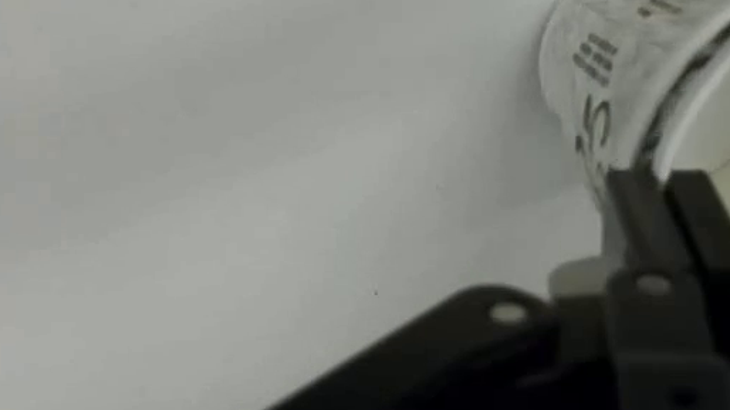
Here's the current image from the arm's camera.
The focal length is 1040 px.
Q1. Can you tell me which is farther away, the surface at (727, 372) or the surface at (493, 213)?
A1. surface at (493, 213)

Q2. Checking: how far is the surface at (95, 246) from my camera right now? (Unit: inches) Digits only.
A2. 12.4

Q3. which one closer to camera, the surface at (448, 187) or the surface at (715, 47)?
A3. surface at (715, 47)

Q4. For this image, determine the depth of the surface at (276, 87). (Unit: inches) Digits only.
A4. 11.6

